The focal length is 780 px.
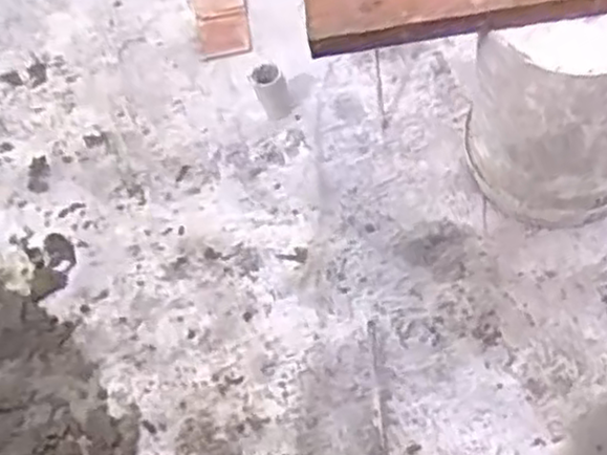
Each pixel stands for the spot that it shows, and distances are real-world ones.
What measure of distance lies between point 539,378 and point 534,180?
0.298m

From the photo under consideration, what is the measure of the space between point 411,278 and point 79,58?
75.9 centimetres

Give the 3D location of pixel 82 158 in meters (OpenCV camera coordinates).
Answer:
(-0.388, -0.120, 1.441)

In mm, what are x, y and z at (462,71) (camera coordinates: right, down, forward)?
(287, -279, 1389)

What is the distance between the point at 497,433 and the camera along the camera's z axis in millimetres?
1106

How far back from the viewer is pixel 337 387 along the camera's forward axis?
3.871ft

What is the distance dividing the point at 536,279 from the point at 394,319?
234 millimetres

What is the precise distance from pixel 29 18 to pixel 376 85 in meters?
0.689

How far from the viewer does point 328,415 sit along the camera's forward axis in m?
1.160

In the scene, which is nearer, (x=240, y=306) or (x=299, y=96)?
(x=240, y=306)

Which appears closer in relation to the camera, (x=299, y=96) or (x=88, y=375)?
(x=88, y=375)

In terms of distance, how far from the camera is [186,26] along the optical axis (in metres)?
1.510

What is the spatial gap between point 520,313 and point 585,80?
1.326 feet

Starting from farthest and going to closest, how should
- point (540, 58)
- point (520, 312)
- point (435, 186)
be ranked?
point (435, 186) → point (520, 312) → point (540, 58)

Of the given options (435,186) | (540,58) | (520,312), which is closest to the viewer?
(540,58)

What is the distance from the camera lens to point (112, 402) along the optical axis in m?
1.222

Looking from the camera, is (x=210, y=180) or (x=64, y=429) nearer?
(x=64, y=429)

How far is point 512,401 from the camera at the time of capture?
112.1cm

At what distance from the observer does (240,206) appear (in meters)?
1.341

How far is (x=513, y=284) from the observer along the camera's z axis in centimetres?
120.4

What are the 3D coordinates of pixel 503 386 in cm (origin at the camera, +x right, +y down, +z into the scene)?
(30.1, 23.8, 113.3)

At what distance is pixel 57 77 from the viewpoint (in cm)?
151.9

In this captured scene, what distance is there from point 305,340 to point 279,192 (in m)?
0.268
